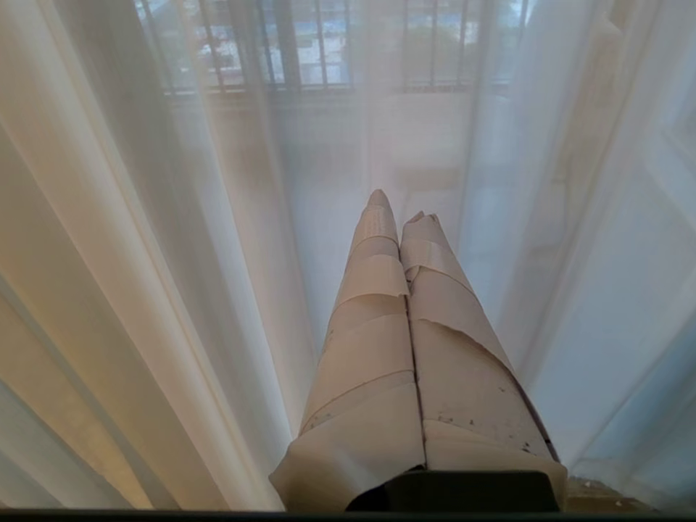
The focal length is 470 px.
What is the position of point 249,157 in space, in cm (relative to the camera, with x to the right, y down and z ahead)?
(-11.4, -12.0, 55.3)

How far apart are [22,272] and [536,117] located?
62.5cm

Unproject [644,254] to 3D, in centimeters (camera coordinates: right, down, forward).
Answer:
(39.7, -0.8, 61.8)

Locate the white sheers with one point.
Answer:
(220,217)

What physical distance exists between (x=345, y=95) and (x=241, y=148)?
134 mm

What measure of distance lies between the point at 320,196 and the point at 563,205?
309 millimetres

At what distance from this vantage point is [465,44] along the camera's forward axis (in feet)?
1.575

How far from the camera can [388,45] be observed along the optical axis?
1.602 feet

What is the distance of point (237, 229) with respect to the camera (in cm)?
62.9

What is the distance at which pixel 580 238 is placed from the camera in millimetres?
618

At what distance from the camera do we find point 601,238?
2.010 ft

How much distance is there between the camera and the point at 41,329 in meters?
0.609

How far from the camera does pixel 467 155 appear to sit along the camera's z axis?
1.841 ft

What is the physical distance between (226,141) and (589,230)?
18.49 inches

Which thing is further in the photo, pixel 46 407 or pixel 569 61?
pixel 46 407

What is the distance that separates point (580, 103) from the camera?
1.675 ft
